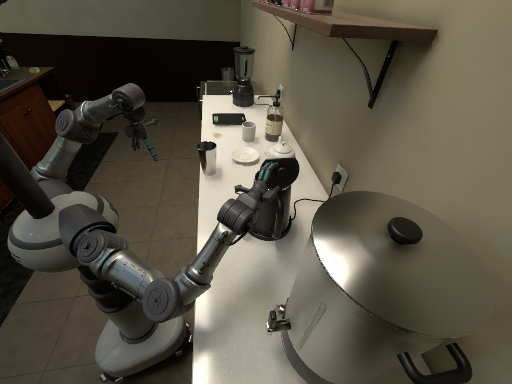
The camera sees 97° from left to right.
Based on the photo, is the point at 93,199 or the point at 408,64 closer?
the point at 408,64

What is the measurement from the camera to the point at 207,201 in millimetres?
936

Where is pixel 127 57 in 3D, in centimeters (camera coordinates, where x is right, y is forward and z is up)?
(-199.7, 354.0, 209.0)

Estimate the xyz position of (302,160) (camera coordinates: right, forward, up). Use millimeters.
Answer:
(247, 1208, 167)

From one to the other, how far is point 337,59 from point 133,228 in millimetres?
1905

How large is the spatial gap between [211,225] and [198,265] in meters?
0.388

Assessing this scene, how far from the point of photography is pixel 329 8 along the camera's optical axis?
60.9 cm

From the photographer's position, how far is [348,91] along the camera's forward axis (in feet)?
2.658

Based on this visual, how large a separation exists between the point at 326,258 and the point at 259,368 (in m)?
0.406

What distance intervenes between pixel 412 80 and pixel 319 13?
301mm

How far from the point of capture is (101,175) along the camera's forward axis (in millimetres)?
2436

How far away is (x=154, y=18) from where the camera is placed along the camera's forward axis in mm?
3296

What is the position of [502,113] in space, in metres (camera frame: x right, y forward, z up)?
(0.411, 0.380, 0.131)

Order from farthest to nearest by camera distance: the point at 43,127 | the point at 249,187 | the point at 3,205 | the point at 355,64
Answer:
1. the point at 43,127
2. the point at 3,205
3. the point at 249,187
4. the point at 355,64

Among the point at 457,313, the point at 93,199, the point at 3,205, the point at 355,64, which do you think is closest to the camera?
the point at 457,313

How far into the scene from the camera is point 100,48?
3414 mm

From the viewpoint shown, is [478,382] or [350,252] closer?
[350,252]

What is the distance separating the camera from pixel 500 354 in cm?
40.5

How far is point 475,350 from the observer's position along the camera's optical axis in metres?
0.446

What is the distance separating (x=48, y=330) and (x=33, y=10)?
159.88 inches

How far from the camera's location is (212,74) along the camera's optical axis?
3886 mm

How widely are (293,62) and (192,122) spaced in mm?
2500

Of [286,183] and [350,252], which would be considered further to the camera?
[286,183]
